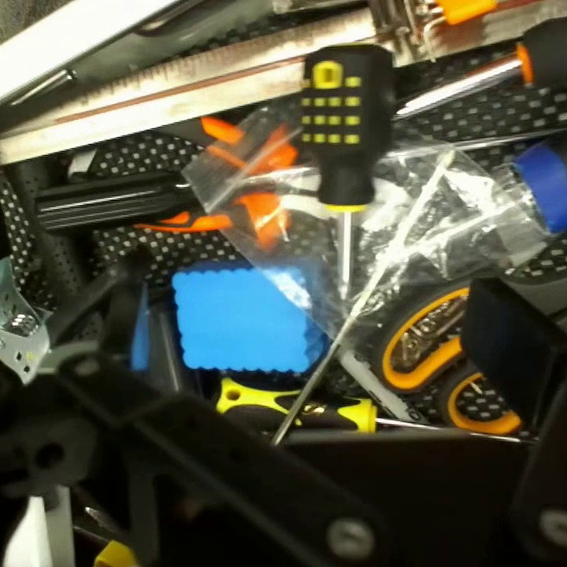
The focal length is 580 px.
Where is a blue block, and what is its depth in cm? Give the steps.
Pixel: (248, 318)
Opposite edges: (175, 314), (312, 320)
Size in the image = √((312 - 175)² + (320 - 314)²) = 137 px
Physical size ≈ 6.1 cm
Depth = focal length · physical size / size in the image = 580 · 6.1 / 137 = 25.8 cm
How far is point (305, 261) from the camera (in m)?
0.246
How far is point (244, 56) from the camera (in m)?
0.232
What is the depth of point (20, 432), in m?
0.106
